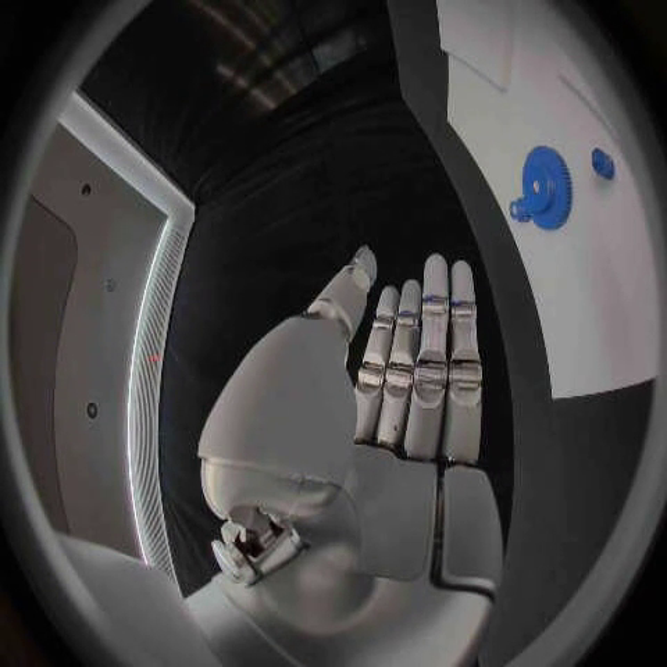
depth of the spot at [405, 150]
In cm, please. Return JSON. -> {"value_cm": 68.0}
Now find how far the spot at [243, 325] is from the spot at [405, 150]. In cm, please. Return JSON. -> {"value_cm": 99.6}
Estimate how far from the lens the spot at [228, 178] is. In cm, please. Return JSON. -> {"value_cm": 123.6}
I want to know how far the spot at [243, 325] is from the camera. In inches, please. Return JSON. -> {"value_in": 33.1}
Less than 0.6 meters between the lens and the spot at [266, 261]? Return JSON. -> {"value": false}
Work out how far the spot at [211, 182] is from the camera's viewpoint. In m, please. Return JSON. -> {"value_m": 1.240}
